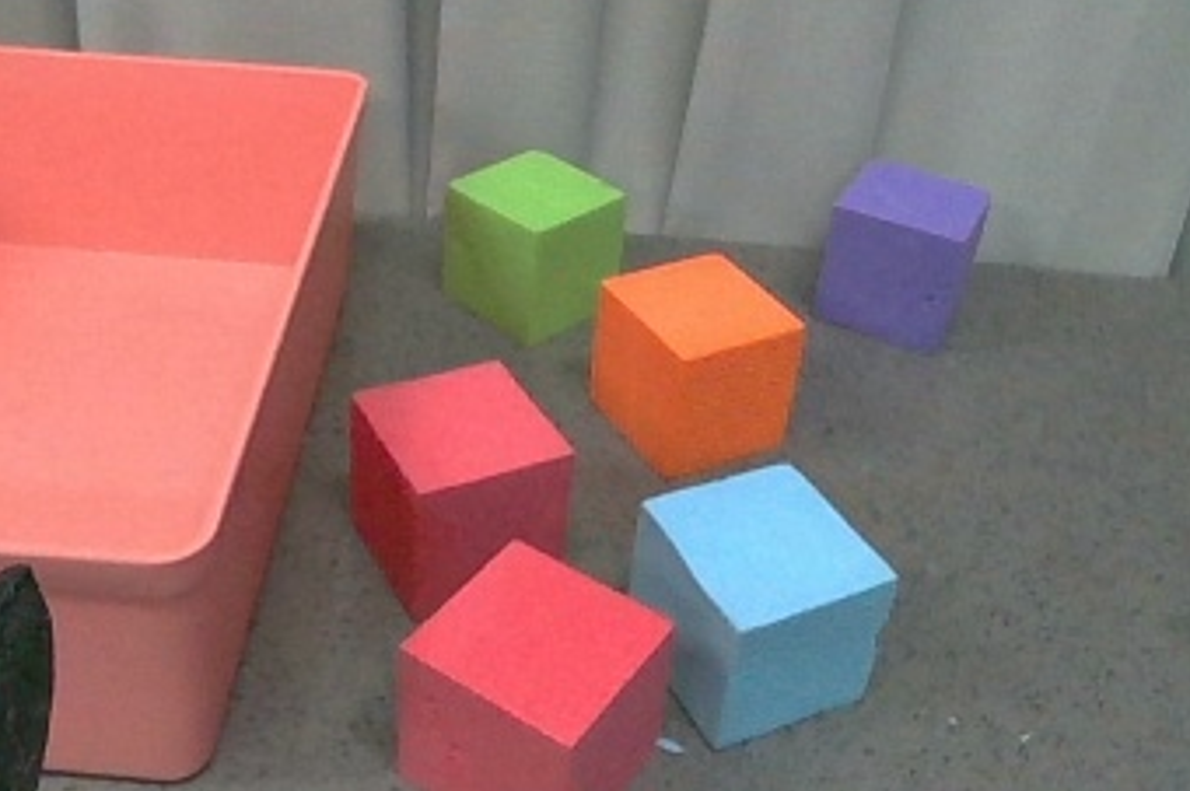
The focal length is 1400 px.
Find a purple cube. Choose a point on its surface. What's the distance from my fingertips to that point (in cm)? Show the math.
Where the fingertips would meet: at (635, 620), depth: about 10.2 cm
Purple cube: at (904, 225), depth: about 63.3 cm
Ahead = object depth - fingertip depth = 63.3 - 10.2 = 53.1 cm
Right of the fingertips: about 17.6 cm
Down from the fingertips: about -8.3 cm
Distance = sqrt(ahead^2 + right^2 + down^2) = sqrt(53.1^2 + 17.6^2 + (-8.3)^2) = 56.6 cm
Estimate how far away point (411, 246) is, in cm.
71.5
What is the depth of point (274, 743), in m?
0.441
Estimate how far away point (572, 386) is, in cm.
61.8
